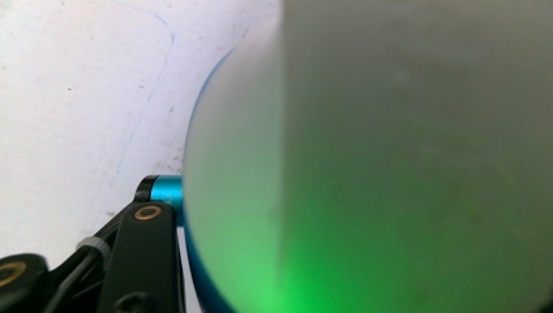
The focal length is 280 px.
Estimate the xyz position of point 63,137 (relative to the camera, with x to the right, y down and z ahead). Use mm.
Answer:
(-208, -19, 273)

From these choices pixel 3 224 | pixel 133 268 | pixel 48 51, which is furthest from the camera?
pixel 48 51

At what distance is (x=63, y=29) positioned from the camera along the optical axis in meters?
0.289

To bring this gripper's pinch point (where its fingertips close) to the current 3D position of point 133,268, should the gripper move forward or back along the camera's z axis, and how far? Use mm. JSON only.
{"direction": "back", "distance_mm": 53}

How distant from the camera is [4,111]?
0.278 meters

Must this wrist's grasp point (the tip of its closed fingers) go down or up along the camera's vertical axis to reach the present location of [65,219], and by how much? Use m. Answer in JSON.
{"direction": "down", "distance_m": 0.057}

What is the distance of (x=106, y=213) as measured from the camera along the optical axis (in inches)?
10.34

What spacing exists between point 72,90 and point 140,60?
0.073 metres

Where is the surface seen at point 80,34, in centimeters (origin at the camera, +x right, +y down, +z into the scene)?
(-20.2, -12.5, 28.8)

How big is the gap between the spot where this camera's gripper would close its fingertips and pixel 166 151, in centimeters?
19.6

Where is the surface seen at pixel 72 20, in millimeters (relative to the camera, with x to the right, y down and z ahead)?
(-211, -141, 290)

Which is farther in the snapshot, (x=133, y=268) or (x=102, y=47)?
(x=102, y=47)

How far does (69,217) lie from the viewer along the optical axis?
26.3cm

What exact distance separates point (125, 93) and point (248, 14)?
146mm

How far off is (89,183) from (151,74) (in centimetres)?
12.0

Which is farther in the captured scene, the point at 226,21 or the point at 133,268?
the point at 226,21

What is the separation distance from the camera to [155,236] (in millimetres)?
69

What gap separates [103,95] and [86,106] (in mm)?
19

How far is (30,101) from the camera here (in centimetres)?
27.9

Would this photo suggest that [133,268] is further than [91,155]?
No

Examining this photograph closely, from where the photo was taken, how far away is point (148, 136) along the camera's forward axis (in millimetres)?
273

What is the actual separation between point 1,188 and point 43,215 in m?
0.049

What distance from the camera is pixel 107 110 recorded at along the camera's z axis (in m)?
0.277

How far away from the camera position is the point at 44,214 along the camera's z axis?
0.864 feet

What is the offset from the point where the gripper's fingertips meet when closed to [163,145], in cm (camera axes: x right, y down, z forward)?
(-11.8, -1.3, 16.0)

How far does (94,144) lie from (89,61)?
0.086 meters

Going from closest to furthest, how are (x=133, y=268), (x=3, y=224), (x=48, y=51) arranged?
(x=133, y=268), (x=3, y=224), (x=48, y=51)
